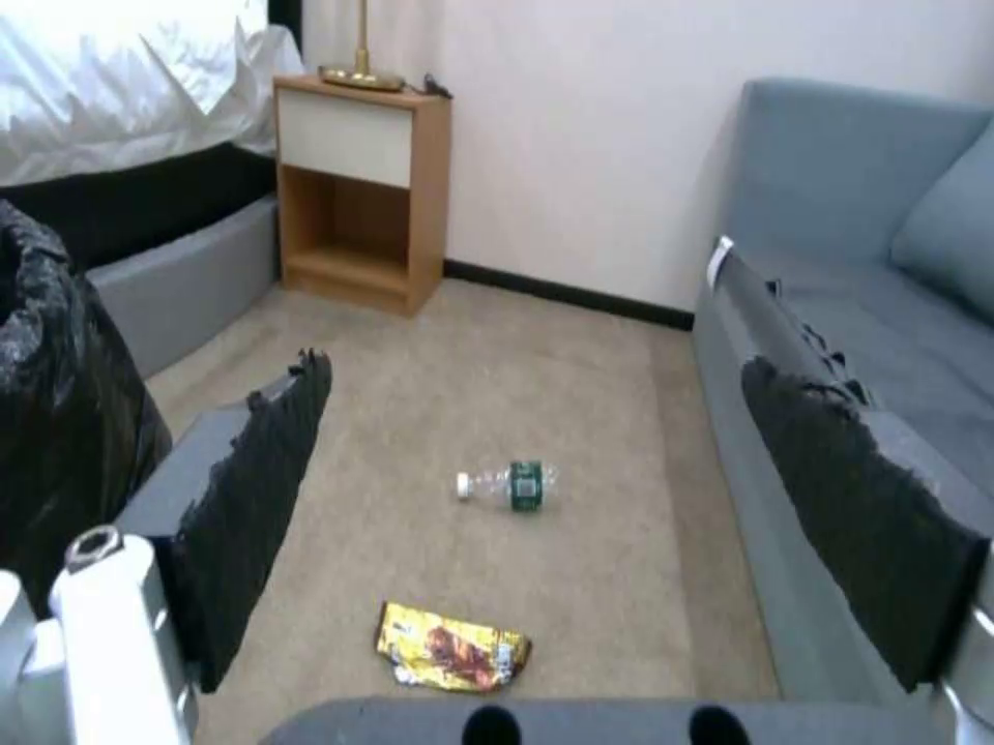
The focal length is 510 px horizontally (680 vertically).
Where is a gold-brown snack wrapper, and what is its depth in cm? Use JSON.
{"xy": [452, 647], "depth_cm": 65.8}
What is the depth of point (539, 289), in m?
1.677
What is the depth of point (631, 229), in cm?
157.2
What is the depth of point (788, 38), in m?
1.336
